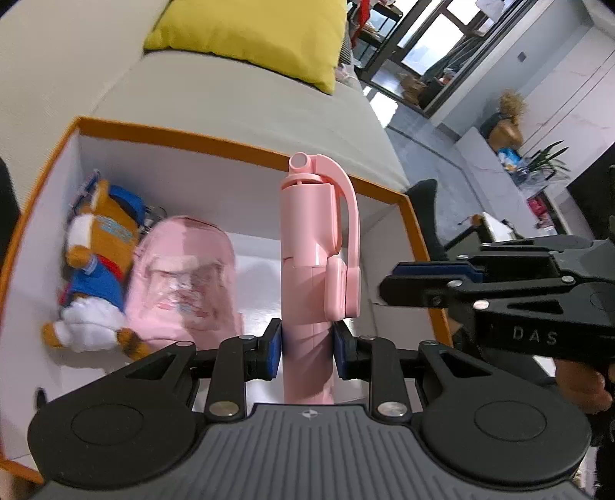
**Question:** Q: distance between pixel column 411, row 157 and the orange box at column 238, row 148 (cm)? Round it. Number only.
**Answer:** 190

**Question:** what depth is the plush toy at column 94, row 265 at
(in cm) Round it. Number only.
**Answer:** 15

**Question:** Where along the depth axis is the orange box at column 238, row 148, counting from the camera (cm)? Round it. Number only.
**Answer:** 20

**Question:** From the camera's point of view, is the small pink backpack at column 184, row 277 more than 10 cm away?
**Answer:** Yes.

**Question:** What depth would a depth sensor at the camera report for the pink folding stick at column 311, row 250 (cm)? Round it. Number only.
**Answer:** 14

